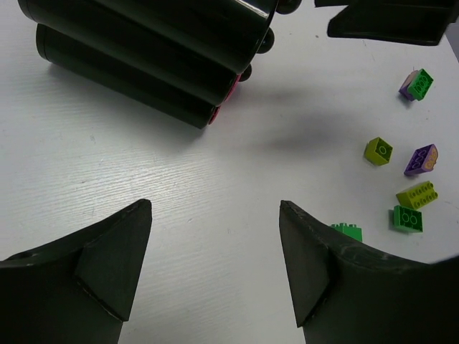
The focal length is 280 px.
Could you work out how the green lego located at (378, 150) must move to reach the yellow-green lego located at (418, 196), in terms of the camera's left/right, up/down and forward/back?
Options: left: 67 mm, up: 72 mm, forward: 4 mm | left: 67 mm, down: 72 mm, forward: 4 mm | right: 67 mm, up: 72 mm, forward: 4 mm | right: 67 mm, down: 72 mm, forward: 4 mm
right: 67 mm, down: 72 mm, forward: 4 mm

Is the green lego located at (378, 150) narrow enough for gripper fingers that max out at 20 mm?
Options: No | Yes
No

